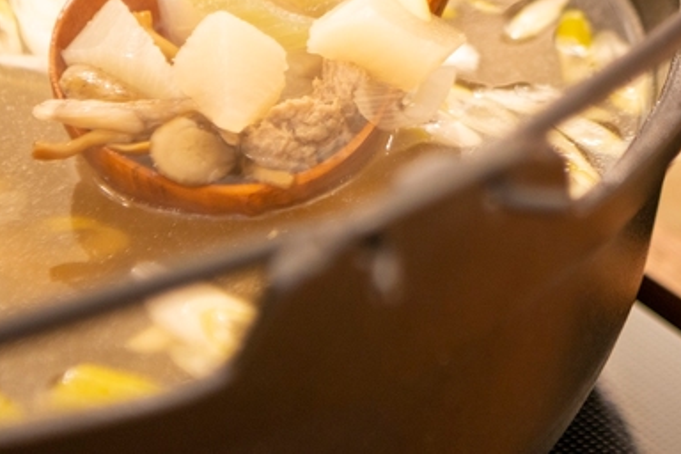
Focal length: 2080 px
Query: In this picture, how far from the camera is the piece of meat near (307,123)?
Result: 39.7 cm.
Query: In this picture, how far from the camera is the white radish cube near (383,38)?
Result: 39.7 cm.
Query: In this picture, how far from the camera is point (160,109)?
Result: 39.7 cm.
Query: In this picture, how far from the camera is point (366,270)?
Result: 30.1 cm.
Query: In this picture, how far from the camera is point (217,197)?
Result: 39.5 cm.
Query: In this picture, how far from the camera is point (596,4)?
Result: 47.9 cm.
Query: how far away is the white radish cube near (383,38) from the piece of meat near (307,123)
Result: 2.2 cm.
